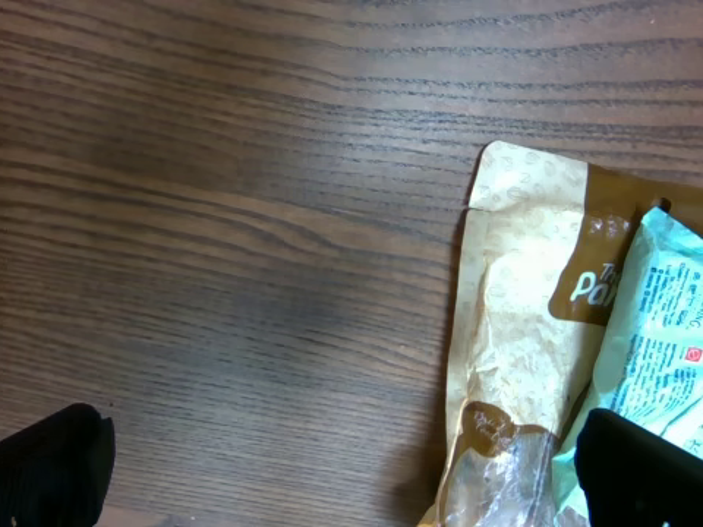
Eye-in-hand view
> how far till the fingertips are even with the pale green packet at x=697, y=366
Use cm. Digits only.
7.0
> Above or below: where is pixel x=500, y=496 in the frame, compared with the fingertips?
Below
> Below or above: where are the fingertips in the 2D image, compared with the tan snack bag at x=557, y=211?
Below
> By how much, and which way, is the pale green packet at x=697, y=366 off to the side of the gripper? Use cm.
right: 13.6
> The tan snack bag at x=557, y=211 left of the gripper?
No
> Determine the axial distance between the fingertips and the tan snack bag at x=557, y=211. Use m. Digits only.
0.107
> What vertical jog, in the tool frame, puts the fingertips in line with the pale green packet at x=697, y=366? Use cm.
down: 3.9
